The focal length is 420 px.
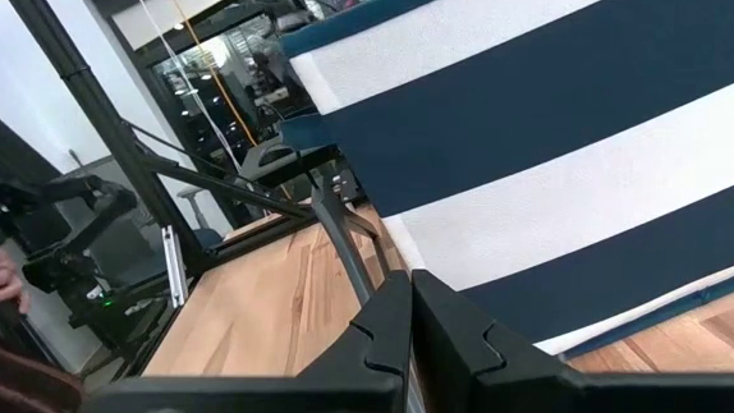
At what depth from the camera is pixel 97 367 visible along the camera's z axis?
3399 millimetres

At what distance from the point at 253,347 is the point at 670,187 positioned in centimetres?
44.8

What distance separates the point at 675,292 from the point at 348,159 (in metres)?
0.19

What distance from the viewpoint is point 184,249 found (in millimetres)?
812

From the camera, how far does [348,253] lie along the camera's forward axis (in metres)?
0.30

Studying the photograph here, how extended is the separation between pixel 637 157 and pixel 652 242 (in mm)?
47

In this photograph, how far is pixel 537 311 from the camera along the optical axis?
0.22 meters

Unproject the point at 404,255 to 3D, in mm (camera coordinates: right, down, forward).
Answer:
(19, 24, 203)

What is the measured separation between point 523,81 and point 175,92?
402.8 cm

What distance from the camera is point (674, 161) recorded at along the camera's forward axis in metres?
0.19

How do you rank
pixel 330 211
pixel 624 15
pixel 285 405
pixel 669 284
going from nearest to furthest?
1. pixel 285 405
2. pixel 624 15
3. pixel 669 284
4. pixel 330 211

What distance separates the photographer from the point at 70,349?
3282 mm

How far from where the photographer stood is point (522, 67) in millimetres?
171

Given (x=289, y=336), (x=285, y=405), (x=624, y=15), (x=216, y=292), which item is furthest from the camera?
(x=216, y=292)

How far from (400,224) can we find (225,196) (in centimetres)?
69.7

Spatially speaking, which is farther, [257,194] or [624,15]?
[257,194]

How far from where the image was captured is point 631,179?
19.4 centimetres

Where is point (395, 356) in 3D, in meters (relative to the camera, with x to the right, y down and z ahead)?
(0.004, 0.022, 0.062)

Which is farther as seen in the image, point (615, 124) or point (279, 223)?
point (279, 223)

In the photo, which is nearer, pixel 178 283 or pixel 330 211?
pixel 330 211

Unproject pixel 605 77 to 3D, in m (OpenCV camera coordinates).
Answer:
(0.102, -0.055, 0.175)

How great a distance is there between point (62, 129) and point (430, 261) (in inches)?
154.00

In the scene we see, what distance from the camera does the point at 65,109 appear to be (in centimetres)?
323.2
